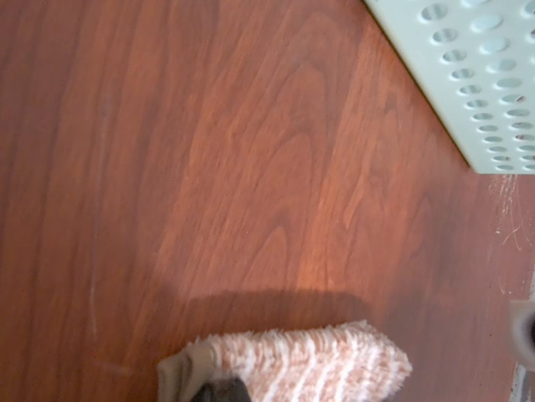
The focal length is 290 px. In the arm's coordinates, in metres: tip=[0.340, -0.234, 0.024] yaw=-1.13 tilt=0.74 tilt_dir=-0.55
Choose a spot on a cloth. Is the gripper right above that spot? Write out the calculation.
Cloth: pixel (321, 376)
Where the gripper would land: (209, 373)
Offset right in the image ≈ 0.049 m
Offset up in the image ≈ -0.013 m
Image right, in the arm's axes = (cos(yaw), sin(yaw)) = (cos(-1.13), sin(-1.13)) = (0.427, -0.904)
Image up, in the arm's axes = (-sin(yaw), cos(yaw)) = (0.904, 0.427)
Move = offset right × image right + offset up × image up = 0.049 × (0.427, -0.904) + (-0.013) × (0.904, 0.427) = (0.009, -0.050) m
Goal = tip + move = (0.340, -0.234) + (0.009, -0.050) = (0.349, -0.284) m
Distance to move = √(0.009² + (-0.050)²) = 0.051 m
Lined up (within 0.02 m)? 0.051 ≥ 0.02, so no
